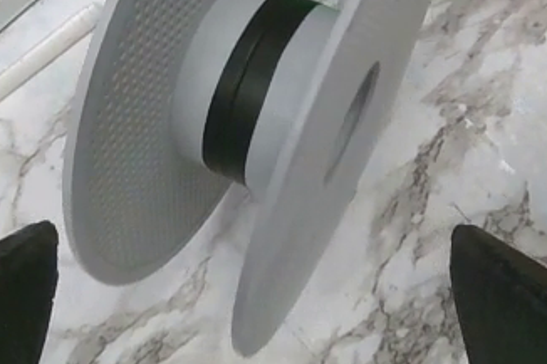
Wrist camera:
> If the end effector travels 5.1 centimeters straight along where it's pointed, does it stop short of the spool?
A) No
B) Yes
B
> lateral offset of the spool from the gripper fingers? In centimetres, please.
left 1.3 centimeters
